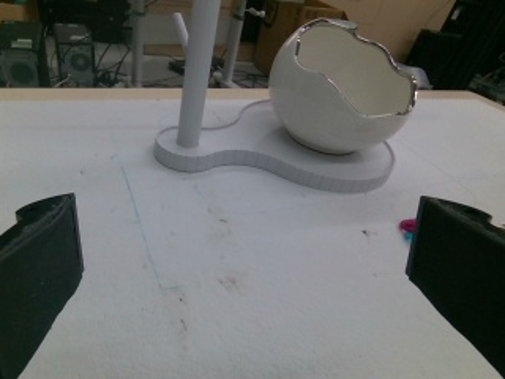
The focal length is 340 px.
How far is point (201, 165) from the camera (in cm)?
30.3
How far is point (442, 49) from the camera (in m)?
2.472
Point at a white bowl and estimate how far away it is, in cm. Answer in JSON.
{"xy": [351, 67], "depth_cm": 35.9}
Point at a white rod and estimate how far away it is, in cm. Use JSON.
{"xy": [188, 114], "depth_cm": 29.0}
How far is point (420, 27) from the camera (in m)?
2.653
